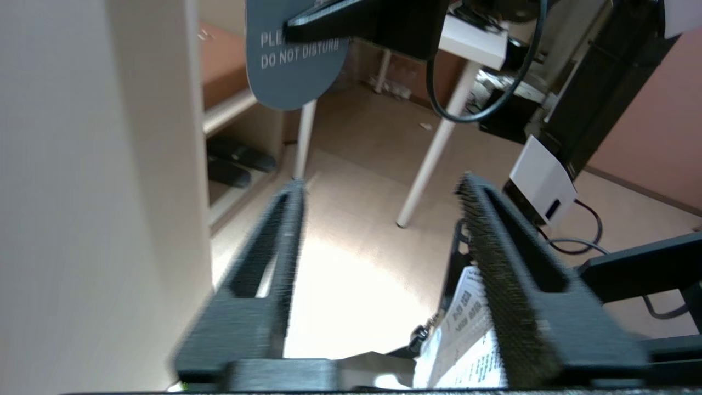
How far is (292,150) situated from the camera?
160.4 cm

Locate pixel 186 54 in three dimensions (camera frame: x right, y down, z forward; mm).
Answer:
(-204, -186, 446)

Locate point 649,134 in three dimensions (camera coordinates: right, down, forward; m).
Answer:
(1.633, -0.366, 1.904)

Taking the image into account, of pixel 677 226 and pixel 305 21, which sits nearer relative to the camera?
pixel 305 21

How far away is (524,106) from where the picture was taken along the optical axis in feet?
7.18

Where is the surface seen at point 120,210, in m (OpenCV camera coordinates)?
(-0.295, 0.011, 0.458)

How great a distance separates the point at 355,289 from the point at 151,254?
29.21 inches

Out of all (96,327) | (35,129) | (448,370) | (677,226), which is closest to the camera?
(35,129)

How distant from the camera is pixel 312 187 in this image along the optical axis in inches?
57.42

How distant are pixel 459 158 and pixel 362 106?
24.52 inches

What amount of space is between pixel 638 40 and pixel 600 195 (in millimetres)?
1918

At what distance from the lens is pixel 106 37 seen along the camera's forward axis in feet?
1.15

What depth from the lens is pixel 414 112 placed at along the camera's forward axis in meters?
2.16

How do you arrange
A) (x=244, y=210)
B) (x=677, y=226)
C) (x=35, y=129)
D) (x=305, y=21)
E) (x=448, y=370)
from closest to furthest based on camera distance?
1. (x=305, y=21)
2. (x=35, y=129)
3. (x=448, y=370)
4. (x=244, y=210)
5. (x=677, y=226)

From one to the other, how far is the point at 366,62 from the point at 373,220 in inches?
48.41

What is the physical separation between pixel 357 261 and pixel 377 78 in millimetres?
1411

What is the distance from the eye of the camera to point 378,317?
1134 millimetres

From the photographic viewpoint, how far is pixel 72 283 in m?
0.44

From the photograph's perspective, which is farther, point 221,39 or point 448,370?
point 221,39

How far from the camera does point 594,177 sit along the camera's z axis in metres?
2.07

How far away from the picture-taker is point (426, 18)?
0.732 feet

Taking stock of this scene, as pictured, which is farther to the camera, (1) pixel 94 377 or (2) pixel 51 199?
(1) pixel 94 377

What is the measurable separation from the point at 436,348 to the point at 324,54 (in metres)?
0.40
